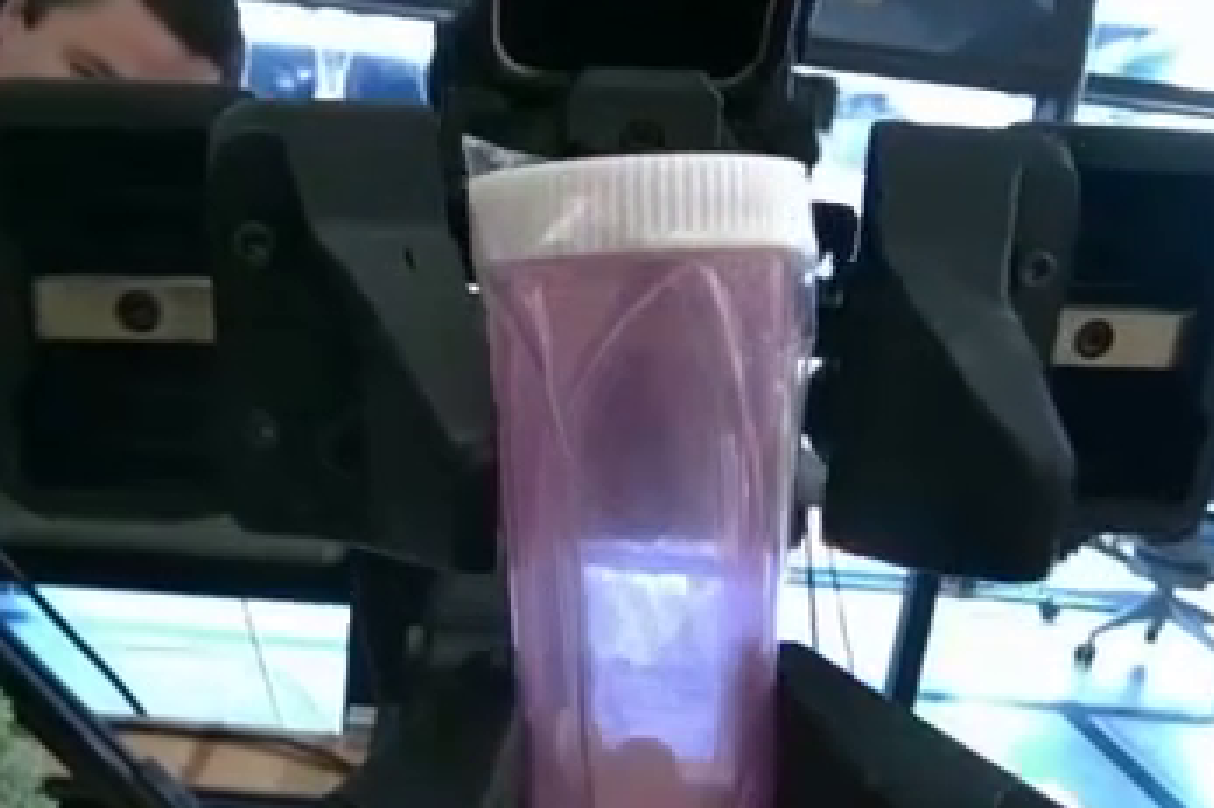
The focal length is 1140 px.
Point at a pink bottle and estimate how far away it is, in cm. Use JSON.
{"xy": [645, 250], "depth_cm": 8.6}
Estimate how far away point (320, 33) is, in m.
3.254
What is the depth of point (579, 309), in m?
0.088
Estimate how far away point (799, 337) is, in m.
0.093
